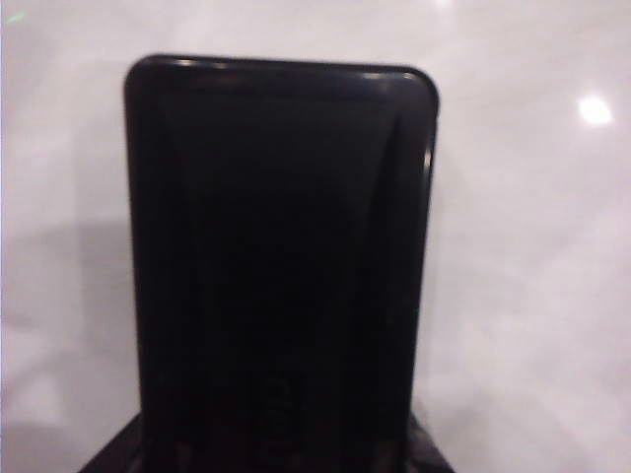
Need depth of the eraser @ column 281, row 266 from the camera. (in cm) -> 7.8
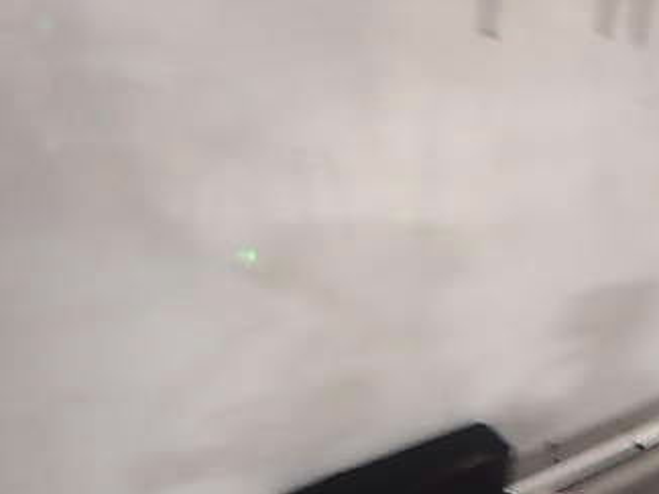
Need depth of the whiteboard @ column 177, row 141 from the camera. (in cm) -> 33.6
